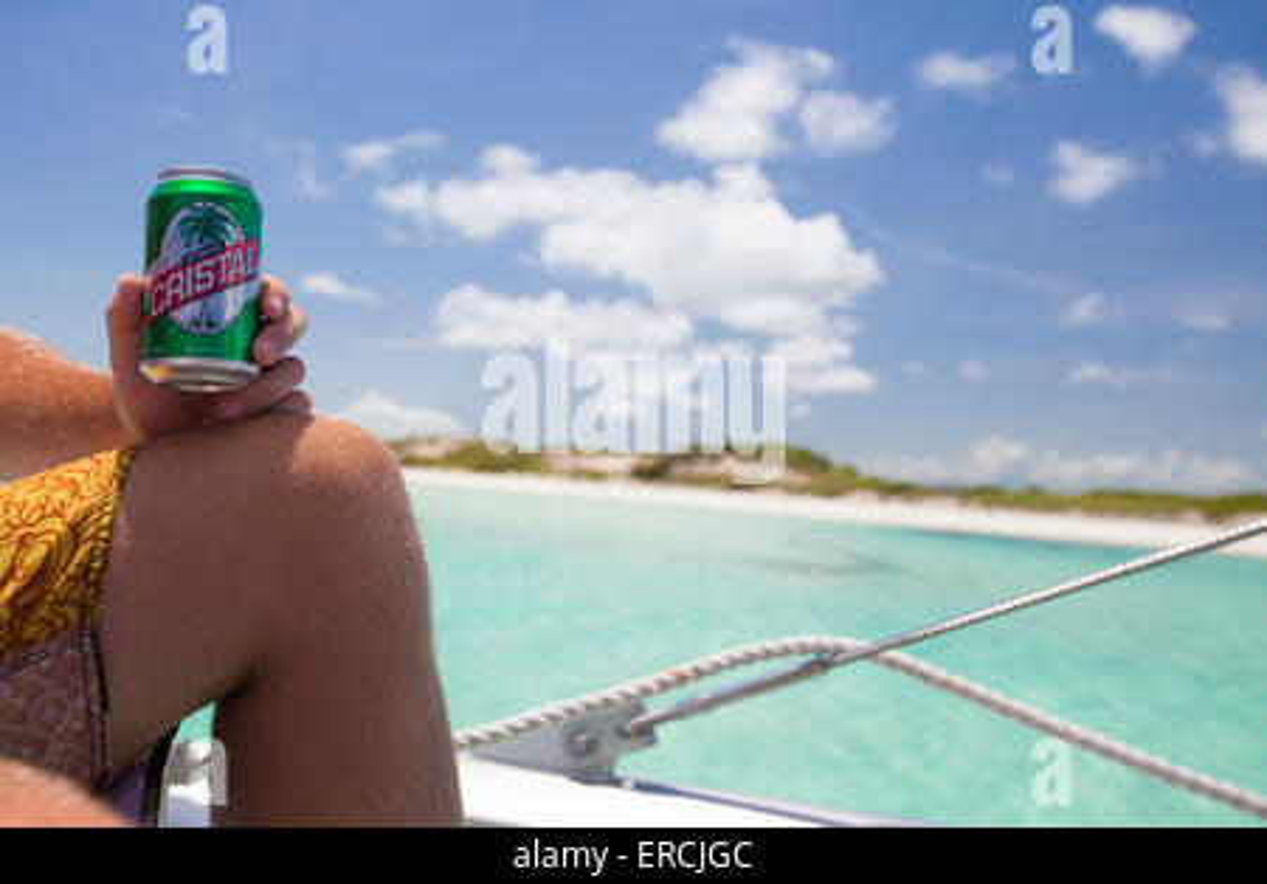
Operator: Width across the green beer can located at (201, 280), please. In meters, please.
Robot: 0.061 metres
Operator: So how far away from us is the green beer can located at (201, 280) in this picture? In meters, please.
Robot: 0.719 metres
